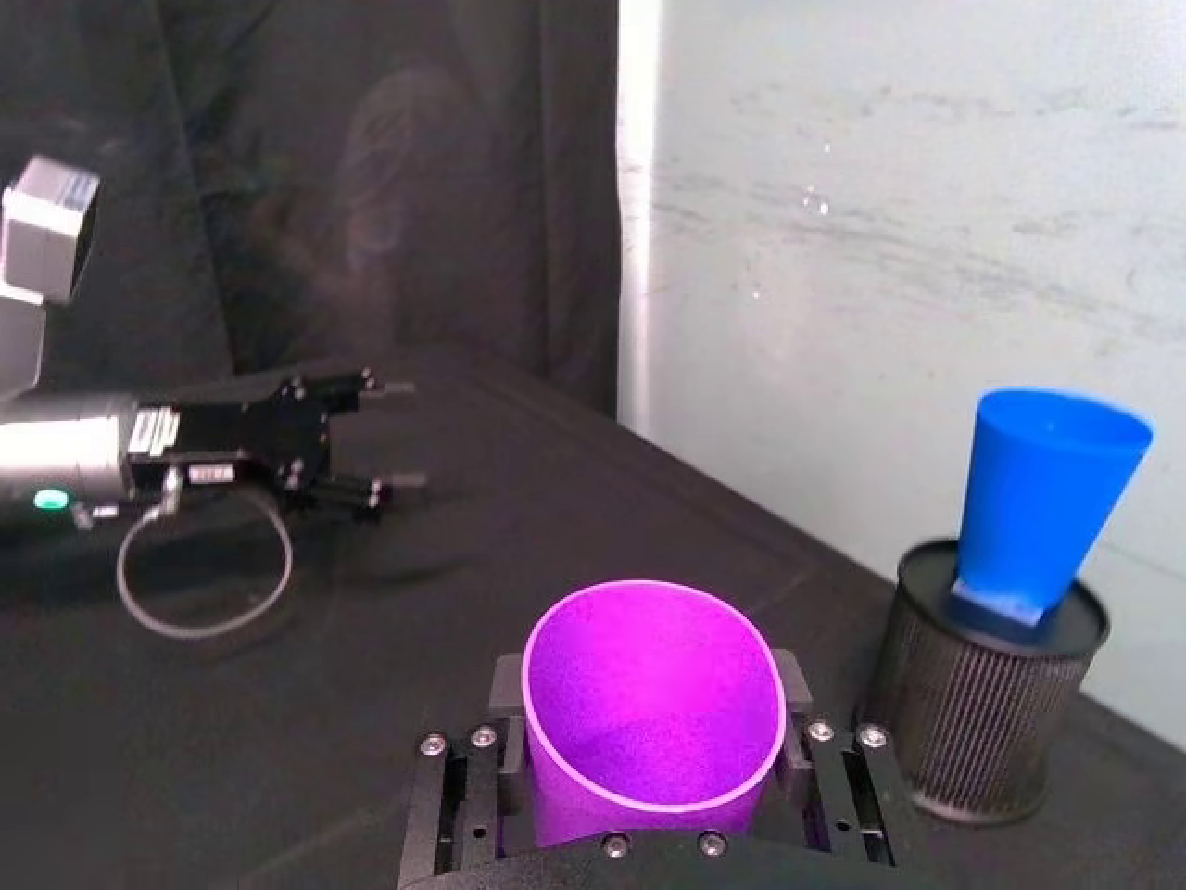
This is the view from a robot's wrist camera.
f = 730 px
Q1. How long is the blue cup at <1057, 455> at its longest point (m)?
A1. 0.101

